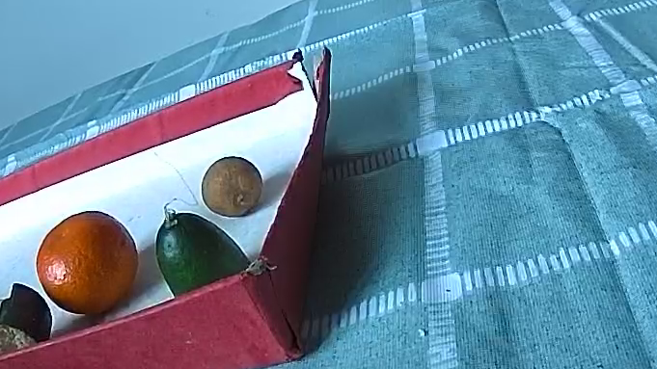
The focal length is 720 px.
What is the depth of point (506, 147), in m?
0.274
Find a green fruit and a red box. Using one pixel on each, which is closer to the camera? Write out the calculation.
Green fruit: pixel (197, 252), depth ≈ 24.9 cm
Red box: pixel (229, 327), depth ≈ 21.7 cm
Compare the depths: 21.7 < 24.9
Answer: red box
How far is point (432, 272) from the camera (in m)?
0.230
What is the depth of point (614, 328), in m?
0.176
